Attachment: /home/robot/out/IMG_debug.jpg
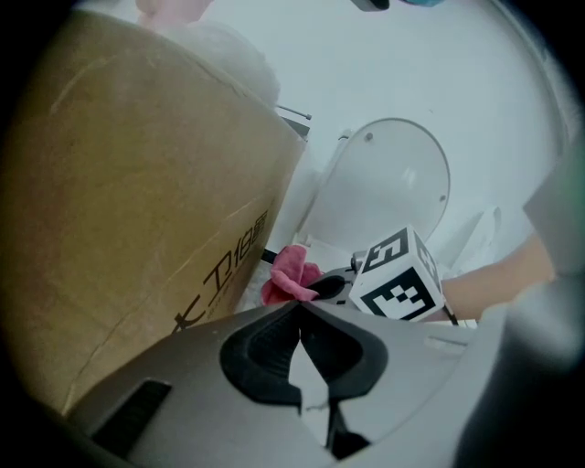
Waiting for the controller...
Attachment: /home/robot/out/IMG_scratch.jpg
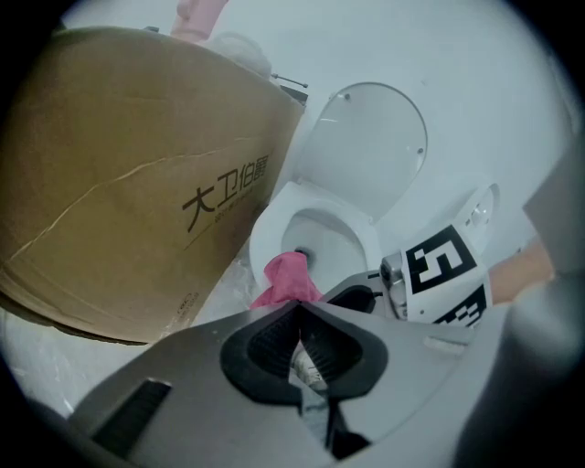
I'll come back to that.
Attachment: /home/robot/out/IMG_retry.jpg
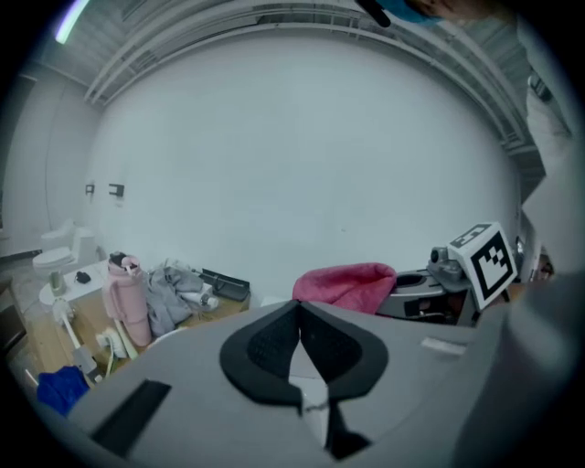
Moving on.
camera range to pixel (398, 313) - 11.5 cm
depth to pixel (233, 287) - 65.1 cm
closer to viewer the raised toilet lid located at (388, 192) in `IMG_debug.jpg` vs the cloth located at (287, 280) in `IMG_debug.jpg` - The cloth
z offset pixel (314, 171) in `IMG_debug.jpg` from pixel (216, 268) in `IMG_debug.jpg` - 35.9 cm
